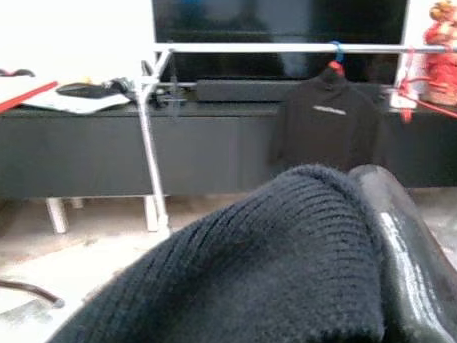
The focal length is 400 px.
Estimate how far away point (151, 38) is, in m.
1.561
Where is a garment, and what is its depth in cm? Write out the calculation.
Position in the image: (324, 102)
Edge pixels: (278, 113), (377, 128)
Size in the image = √((377 - 278)² + (128 - 113)²) = 100 px
True size ≈ 28.0 cm
Depth = focal length × true size / size in the image = 400 × 28.0 / 100 = 112.0 cm
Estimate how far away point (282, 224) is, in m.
0.060
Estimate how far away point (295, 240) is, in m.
0.059
